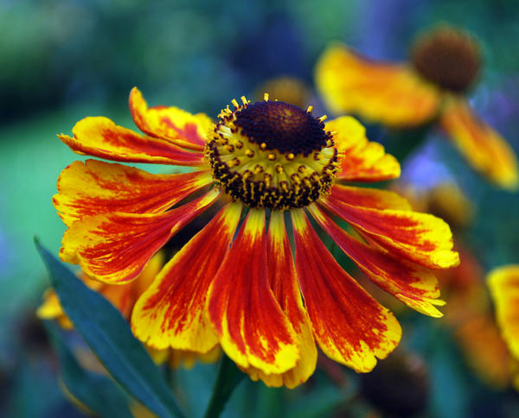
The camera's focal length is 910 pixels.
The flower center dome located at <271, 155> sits 12.7cm from the camera.
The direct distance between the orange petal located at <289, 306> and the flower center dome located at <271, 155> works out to 2.2cm.
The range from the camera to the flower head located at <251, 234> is 12.5cm.
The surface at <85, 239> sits 11.5cm from the camera.
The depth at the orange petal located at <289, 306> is 11.8cm.
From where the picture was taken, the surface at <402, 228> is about 13.1cm away.
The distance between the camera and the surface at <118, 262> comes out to 11.6cm.
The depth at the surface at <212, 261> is 12.2cm.
